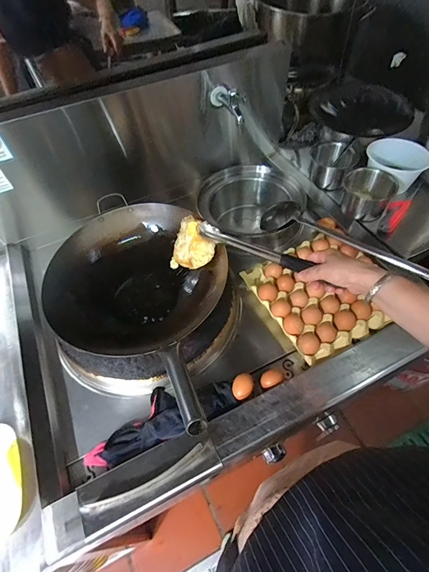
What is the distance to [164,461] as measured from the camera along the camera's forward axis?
0.558 meters

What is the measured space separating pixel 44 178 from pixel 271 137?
76.6 centimetres

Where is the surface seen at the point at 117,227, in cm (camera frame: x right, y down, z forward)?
(-23.8, -14.3, 79.4)

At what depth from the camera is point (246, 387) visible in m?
0.643

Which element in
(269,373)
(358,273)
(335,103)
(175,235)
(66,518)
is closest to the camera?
(358,273)

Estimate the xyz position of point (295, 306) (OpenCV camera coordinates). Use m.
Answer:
(0.183, 0.045, 0.732)

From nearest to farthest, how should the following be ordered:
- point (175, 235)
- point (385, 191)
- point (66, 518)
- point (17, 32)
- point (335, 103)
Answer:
point (66, 518), point (175, 235), point (385, 191), point (335, 103), point (17, 32)

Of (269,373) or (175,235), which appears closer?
(269,373)

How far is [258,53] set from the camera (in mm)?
1103

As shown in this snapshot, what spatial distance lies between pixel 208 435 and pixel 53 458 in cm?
28.9

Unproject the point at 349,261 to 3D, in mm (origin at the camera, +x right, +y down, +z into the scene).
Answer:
(202, -36, 485)

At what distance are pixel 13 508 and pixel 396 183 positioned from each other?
1.136 meters

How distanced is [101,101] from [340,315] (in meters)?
0.961

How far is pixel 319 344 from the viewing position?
678 millimetres

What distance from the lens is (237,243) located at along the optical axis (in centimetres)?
65.6

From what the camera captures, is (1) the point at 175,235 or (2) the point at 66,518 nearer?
(2) the point at 66,518

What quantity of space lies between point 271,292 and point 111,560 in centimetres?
107.3

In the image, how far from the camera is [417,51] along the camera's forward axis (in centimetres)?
141.4

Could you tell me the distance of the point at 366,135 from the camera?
0.929 m

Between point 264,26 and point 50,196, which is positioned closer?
point 50,196

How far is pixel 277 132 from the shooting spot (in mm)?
1121

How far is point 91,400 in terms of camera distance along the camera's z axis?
668 millimetres

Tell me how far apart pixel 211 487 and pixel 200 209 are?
39.01 inches
